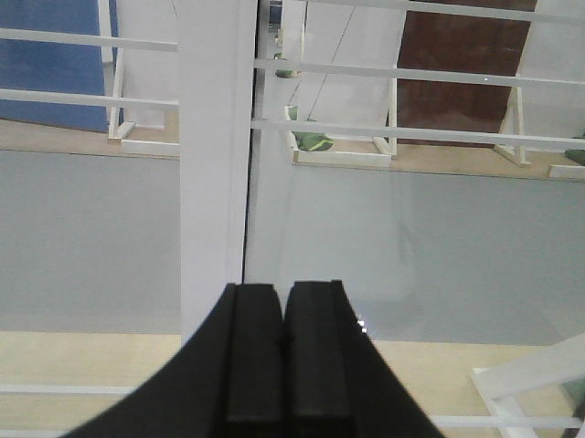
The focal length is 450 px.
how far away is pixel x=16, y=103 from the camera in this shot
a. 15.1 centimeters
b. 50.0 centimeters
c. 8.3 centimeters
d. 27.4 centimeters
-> b
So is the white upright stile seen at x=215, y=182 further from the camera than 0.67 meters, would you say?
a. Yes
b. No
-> b
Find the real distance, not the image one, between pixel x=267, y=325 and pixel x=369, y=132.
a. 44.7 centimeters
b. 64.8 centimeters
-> a
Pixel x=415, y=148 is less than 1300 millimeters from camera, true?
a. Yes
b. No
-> a
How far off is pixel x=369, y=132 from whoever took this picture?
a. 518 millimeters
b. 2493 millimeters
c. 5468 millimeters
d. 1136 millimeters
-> a
